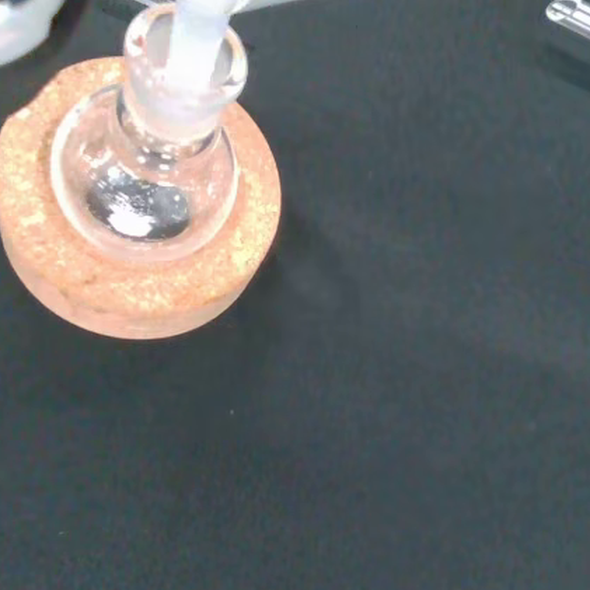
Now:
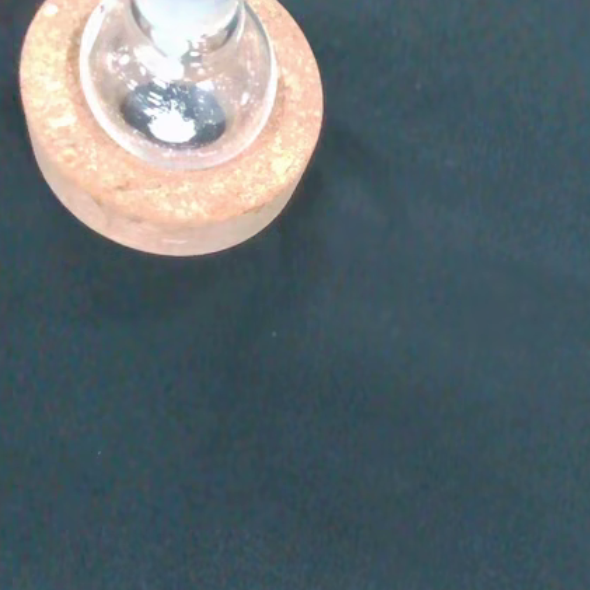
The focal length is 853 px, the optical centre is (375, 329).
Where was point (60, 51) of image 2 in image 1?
[32, 151]
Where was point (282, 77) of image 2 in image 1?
[242, 175]
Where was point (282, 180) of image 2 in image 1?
[241, 271]
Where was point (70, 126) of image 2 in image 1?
[40, 224]
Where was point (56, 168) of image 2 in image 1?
[25, 263]
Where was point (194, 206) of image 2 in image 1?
[157, 298]
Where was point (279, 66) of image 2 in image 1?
[240, 165]
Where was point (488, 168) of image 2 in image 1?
[435, 252]
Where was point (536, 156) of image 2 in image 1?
[479, 240]
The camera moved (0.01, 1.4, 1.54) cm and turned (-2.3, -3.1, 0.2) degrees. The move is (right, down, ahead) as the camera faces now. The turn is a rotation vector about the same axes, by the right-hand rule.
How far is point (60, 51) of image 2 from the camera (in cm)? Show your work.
Same point in image 1: (32, 151)
Lens distortion: small
Corrected for the turn = (32, 151) rotated by (2.3, 3.1, -0.2) degrees = (81, 120)
Parallax in y = 120 − 51 = 69 px
Pixels from centre = 120 − 329 = -209 px
Depth = (focal length × move down − pixels from centre × move ahead) / parallax = (853 × 1.4 − (-209) × 1.54) / 69 = (1194.2 − (-321.86)) / 69 = 1516.06 / 69 = 22.0 cm
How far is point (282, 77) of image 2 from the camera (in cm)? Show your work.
Same point in image 1: (242, 175)
Lens distortion: small
Corrected for the turn = (242, 175) rotated by (2.3, 3.1, -0.2) degrees = (287, 141)
Parallax in y = 141 − 77 = 64 px
Pixels from centre = 141 − 329 = -188 px
Depth = (focal length × move down − pixels from centre × move ahead) / parallax = (853 × 1.4 − (-188) × 1.54) / 64 = (1194.2 − (-289.52)) / 64 = 1483.72 / 64 = 23.2 cm
